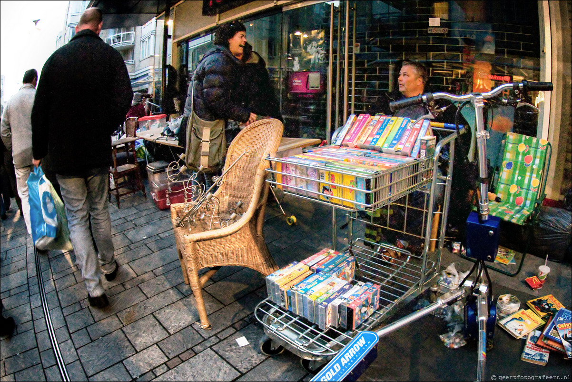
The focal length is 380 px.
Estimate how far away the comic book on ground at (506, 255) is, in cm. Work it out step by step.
Opposite edges: (495, 257), (516, 263)
True span ≈ 19.8 cm
Apparent span = √((516 − 495)² + (263 − 257)²) = 22 px
Depth = focal length × true span / apparent span = 380 × 19.8 / 22 = 342.0 cm
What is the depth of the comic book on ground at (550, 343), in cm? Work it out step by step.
Opposite edges: (550, 316), (565, 353)
True span ≈ 26.2 cm
Apparent span = √((565 − 550)² + (353 − 316)²) = 40 px
Depth = focal length × true span / apparent span = 380 × 26.2 / 40 = 248.9 cm
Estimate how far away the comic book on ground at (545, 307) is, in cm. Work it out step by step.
Opposite edges: (526, 302), (564, 308)
True span ≈ 28.9 cm
Apparent span = √((564 − 526)² + (308 − 302)²) = 38 px
Depth = focal length × true span / apparent span = 380 × 28.9 / 38 = 289.0 cm
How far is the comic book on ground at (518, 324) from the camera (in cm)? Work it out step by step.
Opposite edges: (498, 324), (545, 322)
True span ≈ 33.7 cm
Apparent span = √((545 − 498)² + (324 − 322)²) = 47 px
Depth = focal length × true span / apparent span = 380 × 33.7 / 47 = 272.5 cm
